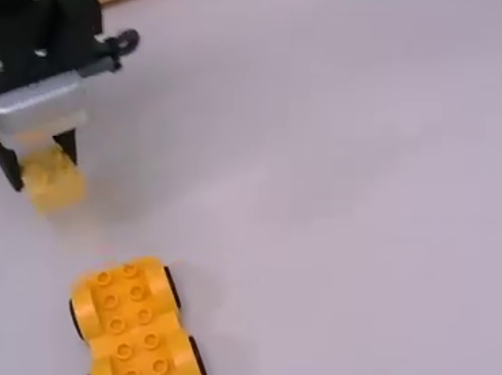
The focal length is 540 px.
How far from the camera would you say the held block is in mm? No need to be exact. Number only.
317

In the real world, how wide is the held block in mm? No need to be exact. Number only.
34

